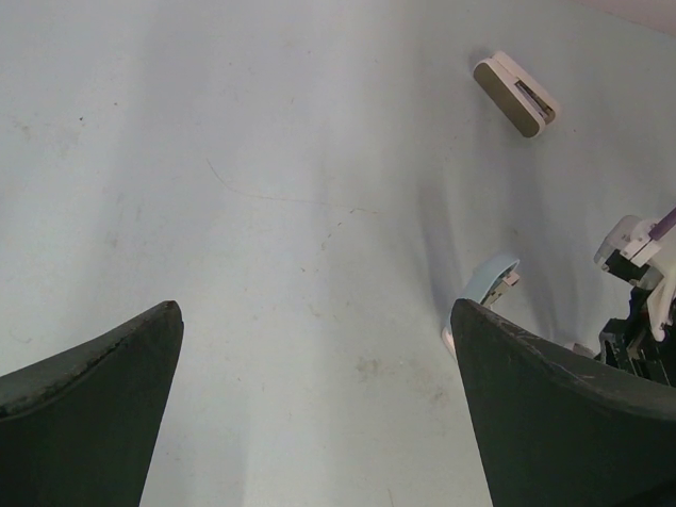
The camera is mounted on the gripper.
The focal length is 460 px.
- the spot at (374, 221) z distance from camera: 43.1 centimetres
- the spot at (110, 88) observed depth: 39.2 centimetres
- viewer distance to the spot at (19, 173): 34.9 centimetres
